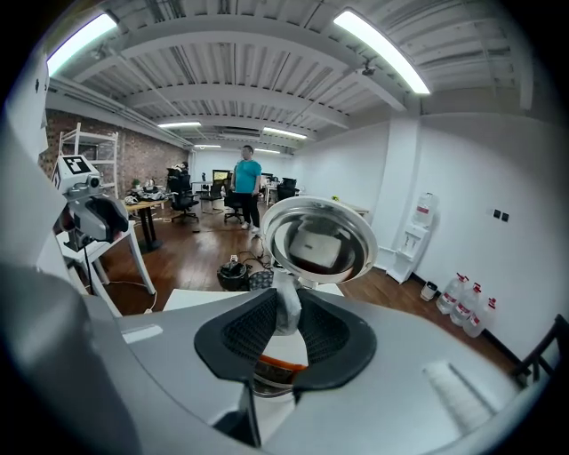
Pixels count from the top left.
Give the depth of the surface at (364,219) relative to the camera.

2.7 metres.

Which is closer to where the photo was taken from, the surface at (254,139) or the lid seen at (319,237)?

The lid seen at (319,237).

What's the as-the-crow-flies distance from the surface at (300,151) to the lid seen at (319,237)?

6.4 metres.

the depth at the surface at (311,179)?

5.0 metres.

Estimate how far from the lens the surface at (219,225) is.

2.9 metres.

